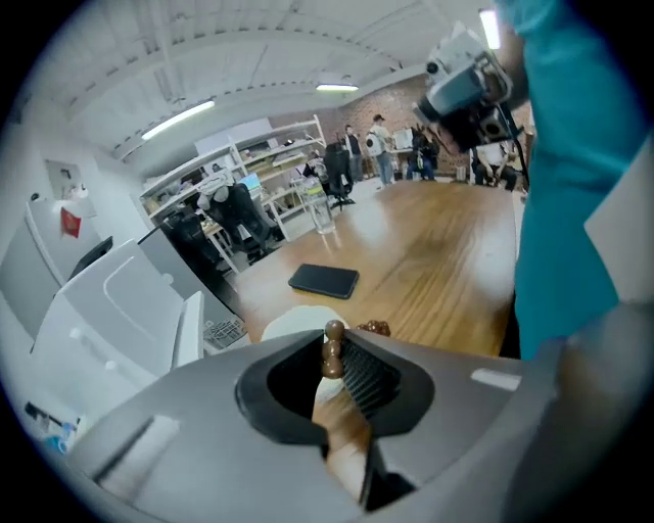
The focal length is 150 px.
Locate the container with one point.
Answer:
(291, 323)

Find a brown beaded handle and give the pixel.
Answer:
(333, 347)

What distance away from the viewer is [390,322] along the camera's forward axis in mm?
280
